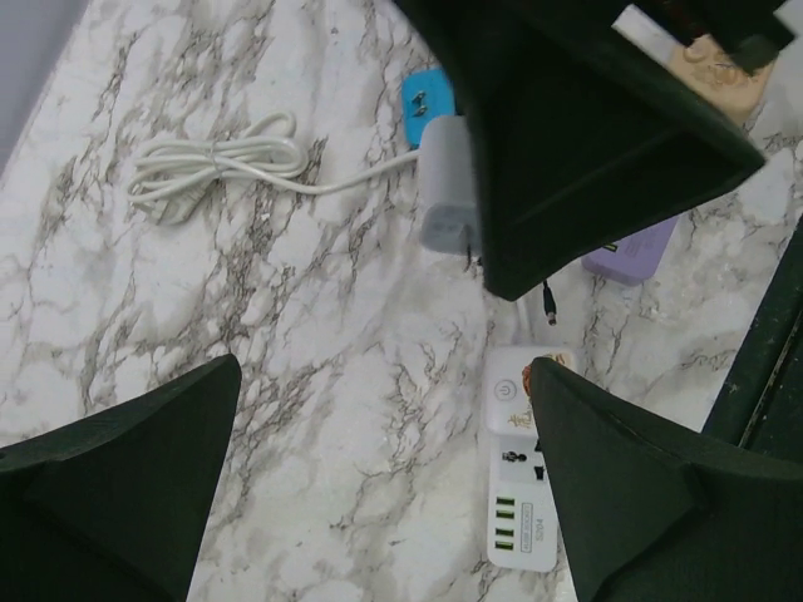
Query: Which side of the white power strip near column 522, row 517 do I nudge, right or left, so it ends up farther from the middle of the image?
Result: left
Query: If the purple power strip near column 629, row 262 swapped spots with whatever lies at the centre of the frame, would the purple power strip near column 629, row 262 head right or left?
Result: left
